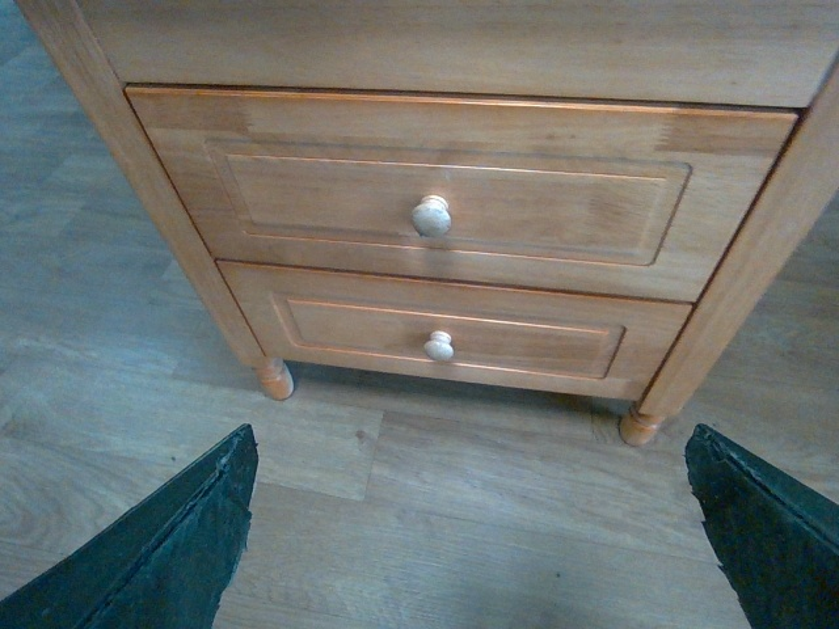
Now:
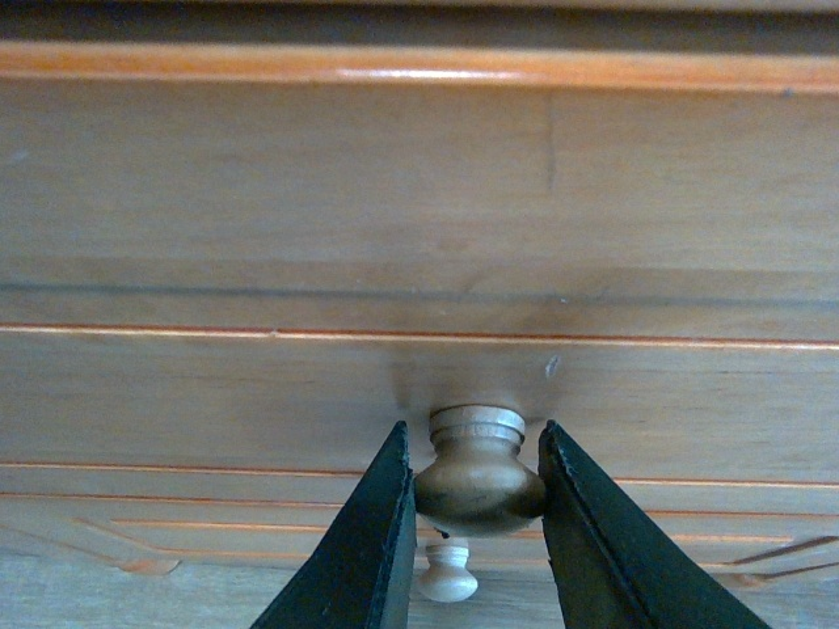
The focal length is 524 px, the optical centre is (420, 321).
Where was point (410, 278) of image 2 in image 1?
[408, 140]
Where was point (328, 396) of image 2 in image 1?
[389, 185]
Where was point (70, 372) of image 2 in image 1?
[326, 171]
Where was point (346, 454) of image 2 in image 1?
[393, 220]
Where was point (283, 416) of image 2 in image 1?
[376, 195]
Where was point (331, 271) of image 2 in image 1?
[392, 138]
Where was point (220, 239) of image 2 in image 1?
[372, 129]
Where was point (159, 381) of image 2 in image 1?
[347, 176]
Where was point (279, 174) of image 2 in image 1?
[385, 115]
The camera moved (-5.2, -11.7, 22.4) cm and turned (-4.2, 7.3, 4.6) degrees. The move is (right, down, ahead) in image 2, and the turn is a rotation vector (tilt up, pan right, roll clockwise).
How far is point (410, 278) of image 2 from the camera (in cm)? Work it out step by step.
In image 1: (408, 140)
Lens distortion: small
Corrected for the turn = (408, 140) rotated by (4.2, -7.3, -4.6) degrees = (323, 97)
Shift in y = 97 - 278 = -181 px
Pixels from centre = 97 - 321 = -224 px
Depth = (focal length × move down - pixels from centre × move ahead) / shift = (524 × (-11.7) - (-224) × 22.4) / (-181) = (-6130.8 - (-5017.6)) / (-181) = -1113.2 / (-181) = 6.2 cm
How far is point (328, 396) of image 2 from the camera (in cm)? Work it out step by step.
In image 1: (389, 185)
Lens distortion: small
Corrected for the turn = (389, 185) rotated by (4.2, -7.3, -4.6) degrees = (307, 146)
Shift in y = 146 - 396 = -250 px
Pixels from centre = 146 - 321 = -175 px
Depth = (focal length × move down - pixels from centre × move ahead) / shift = (524 × (-11.7) - (-175) × 22.4) / (-250) = (-6130.8 - (-3920)) / (-250) = -2210.8 / (-250) = 8.8 cm
